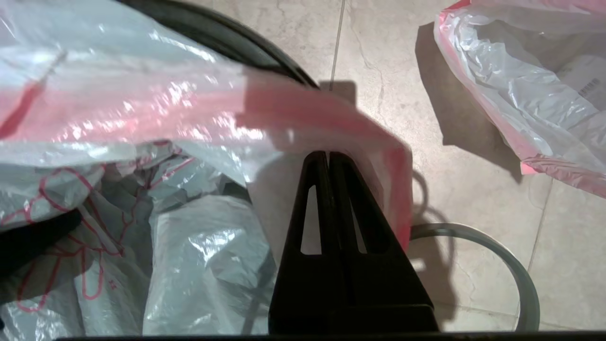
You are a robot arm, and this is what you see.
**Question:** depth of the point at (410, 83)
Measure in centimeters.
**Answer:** The estimated depth of the point at (410, 83) from the camera is 39 centimeters.

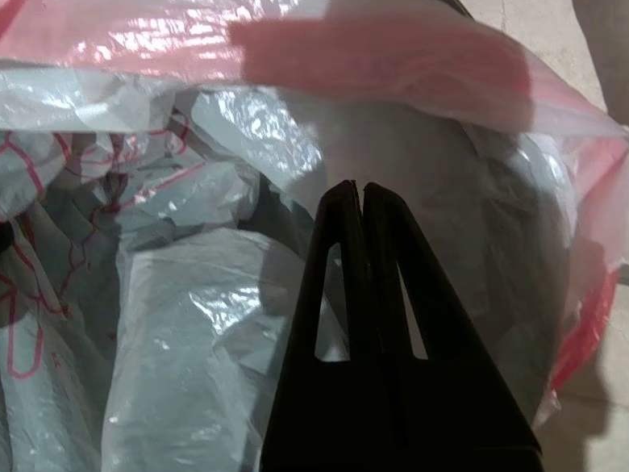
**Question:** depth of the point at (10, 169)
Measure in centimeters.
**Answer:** The estimated depth of the point at (10, 169) from the camera is 19 centimeters.

